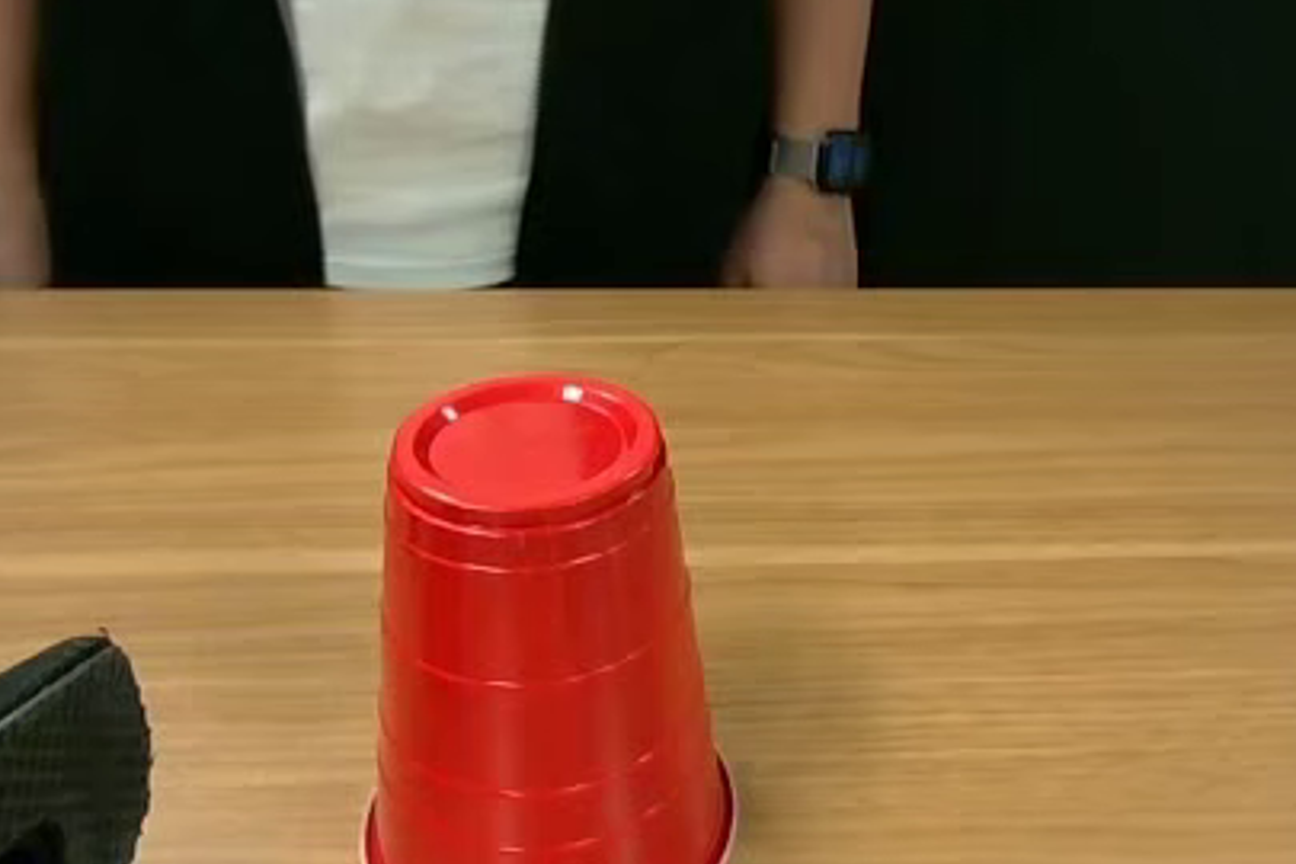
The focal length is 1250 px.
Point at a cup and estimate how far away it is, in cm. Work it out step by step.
Location: (552, 808)
Edge pixels: (381, 665), (700, 686)
Apparent size = √((700 − 381)² + (686 − 665)²) = 320 px
True size ≈ 7.5 cm
Depth = focal length × true size ÷ apparent size = 1250 × 7.5 ÷ 320 = 29.3 cm
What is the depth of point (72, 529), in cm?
44.4
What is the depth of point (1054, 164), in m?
0.979
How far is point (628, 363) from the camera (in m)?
0.571
